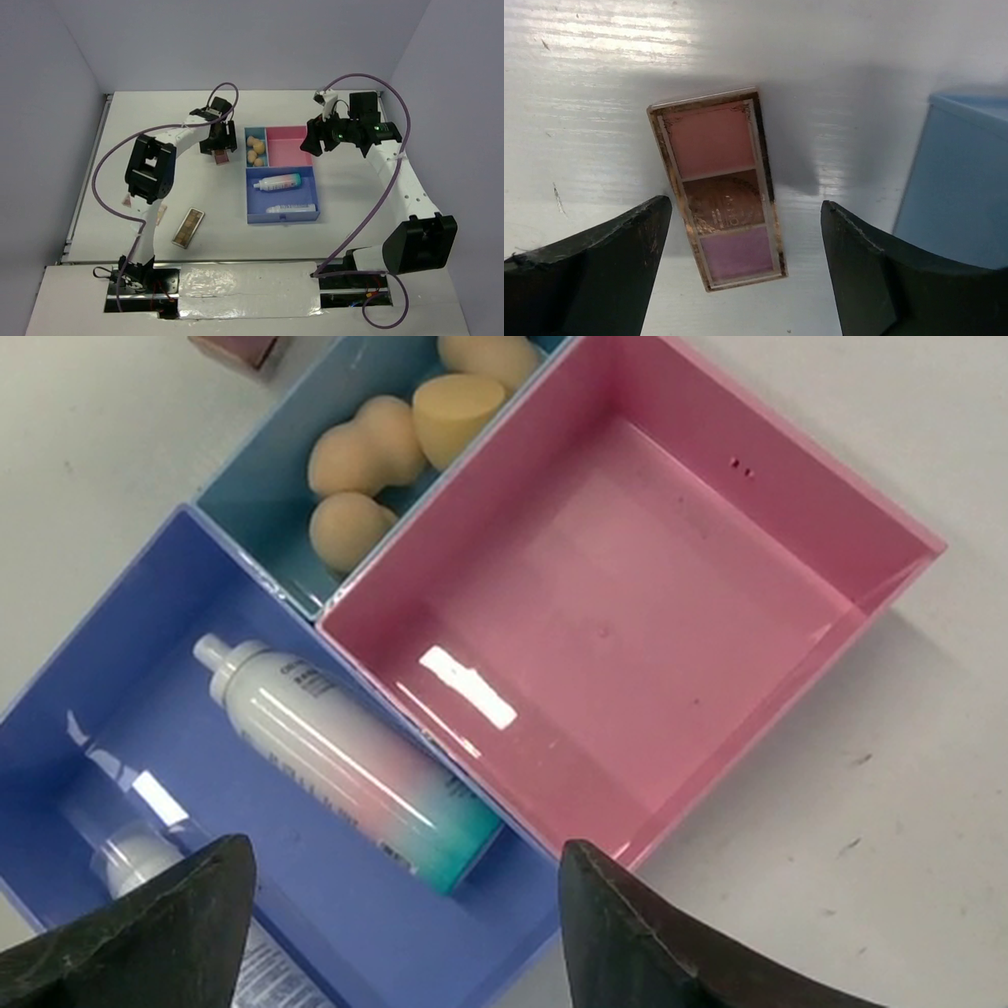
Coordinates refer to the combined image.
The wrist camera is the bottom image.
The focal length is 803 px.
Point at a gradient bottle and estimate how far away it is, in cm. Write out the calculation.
Position in the image: (335, 762)
Edge pixels: (308, 789), (368, 713)
Span in pixels = √((368 - 308)² + (789 - 713)²) = 97 px
Real span ≈ 4.1 cm
Depth = focal length × real span / span in pixels = 803 × 4.1 / 97 = 33.9 cm
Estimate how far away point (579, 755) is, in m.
0.35
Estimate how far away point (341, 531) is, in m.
0.33
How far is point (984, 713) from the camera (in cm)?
32.5
